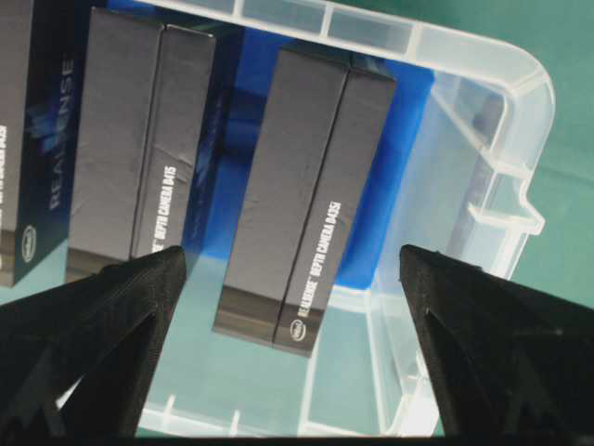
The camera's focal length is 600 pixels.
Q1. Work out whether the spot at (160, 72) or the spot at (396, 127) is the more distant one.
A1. spot at (396, 127)

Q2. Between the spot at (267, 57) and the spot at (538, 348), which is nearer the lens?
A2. spot at (538, 348)

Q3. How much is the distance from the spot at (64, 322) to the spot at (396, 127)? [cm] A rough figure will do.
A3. 28

